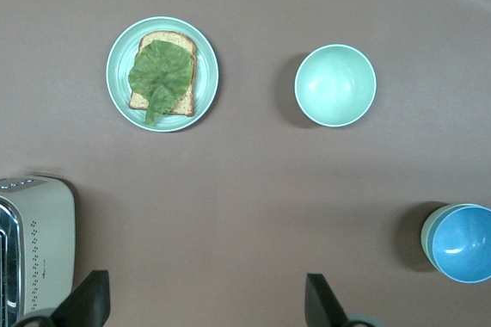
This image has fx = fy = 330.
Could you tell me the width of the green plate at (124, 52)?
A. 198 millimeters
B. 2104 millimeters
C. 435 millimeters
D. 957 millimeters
A.

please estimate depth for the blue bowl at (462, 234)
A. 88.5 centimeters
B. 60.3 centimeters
B.

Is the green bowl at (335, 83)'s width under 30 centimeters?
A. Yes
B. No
A.

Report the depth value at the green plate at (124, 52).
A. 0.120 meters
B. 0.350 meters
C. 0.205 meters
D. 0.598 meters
D.

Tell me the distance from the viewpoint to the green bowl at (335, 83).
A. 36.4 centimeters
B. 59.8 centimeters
B.

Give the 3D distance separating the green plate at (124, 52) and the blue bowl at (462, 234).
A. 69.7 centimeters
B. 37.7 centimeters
A.

